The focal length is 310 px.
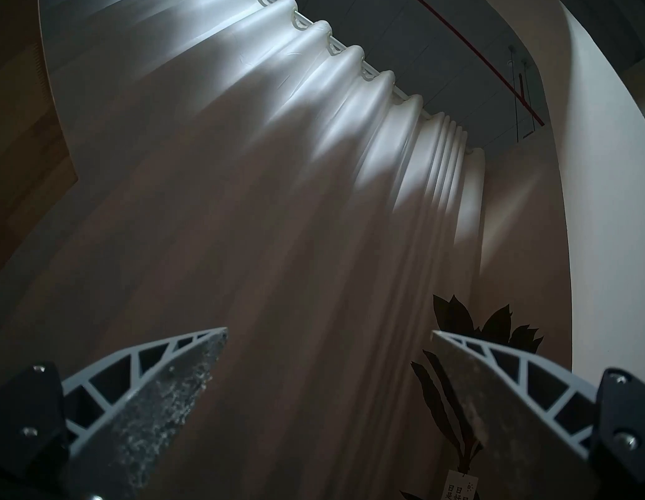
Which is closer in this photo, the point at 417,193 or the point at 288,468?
the point at 288,468

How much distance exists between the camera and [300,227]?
3.420 ft

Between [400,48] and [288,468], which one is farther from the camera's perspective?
[400,48]

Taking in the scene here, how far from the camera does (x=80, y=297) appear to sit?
0.691 meters

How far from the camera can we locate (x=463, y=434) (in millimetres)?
754

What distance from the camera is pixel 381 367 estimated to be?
3.219 ft

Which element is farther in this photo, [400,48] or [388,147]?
[400,48]

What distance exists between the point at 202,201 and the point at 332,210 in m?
0.464

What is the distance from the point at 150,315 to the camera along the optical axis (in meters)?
0.749

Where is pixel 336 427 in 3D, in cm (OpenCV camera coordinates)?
(4.0, 51.4, 84.5)

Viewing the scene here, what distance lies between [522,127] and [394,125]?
272.3cm

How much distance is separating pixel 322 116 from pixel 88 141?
0.916 m

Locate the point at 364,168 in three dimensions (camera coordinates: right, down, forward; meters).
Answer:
(0.190, -0.373, 1.371)

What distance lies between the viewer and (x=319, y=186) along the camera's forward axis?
3.786ft

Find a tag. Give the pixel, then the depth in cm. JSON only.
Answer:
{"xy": [456, 497], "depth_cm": 63.8}

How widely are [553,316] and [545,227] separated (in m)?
0.469

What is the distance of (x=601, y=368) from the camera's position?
0.336 m

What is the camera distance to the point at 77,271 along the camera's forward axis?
71.0 cm
